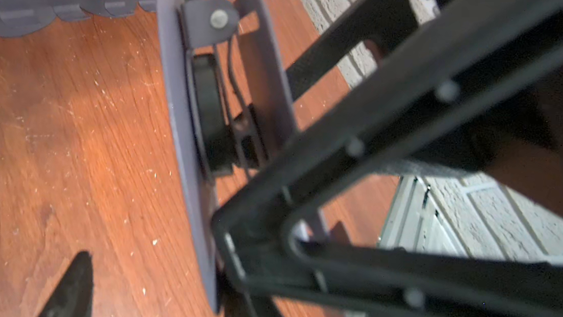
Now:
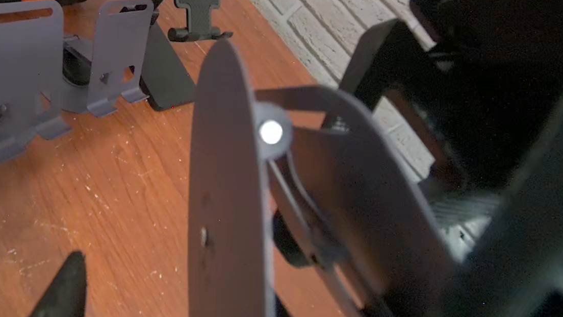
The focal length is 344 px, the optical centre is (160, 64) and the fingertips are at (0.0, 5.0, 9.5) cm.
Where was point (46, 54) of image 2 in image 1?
out of view
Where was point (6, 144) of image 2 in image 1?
[25, 14]
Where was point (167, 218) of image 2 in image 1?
[167, 128]
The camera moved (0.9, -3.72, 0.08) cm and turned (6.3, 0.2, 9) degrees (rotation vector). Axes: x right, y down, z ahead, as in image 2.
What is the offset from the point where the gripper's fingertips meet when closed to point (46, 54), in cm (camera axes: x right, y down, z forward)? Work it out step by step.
Same point in image 1: out of view, so can't triangulate
Depth by eye ~ 21.6 cm
Right of the camera = (x - centre x) * depth / focal length = (46 - 160) * 21.6 / 344 = -7.2 cm
Down from the camera = (y - centre y) * depth / focal length = (54 - 64) * 21.6 / 344 = -0.6 cm
Offset = (right, down, depth) - fingertips = (-7.2, -0.6, 21.6) - (0.0, 5.0, 9.5) = (-7.2, -5.6, 12.1) cm
Is that point where the fingertips would close? no
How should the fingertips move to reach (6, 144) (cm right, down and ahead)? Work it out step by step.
Same point in image 1: (25, 14)
Lens distortion: small, but non-square pixels can throw off triangulation
Depth by eye ~ 20.6 cm
Right of the camera ~ -9.2 cm
Down from the camera ~ 4.5 cm
Offset = (right, down, depth) - fingertips = (-9.2, 4.5, 20.6) - (0.0, 5.0, 9.5) = (-9.2, -0.5, 11.1) cm
Is that point where the fingertips would close? no
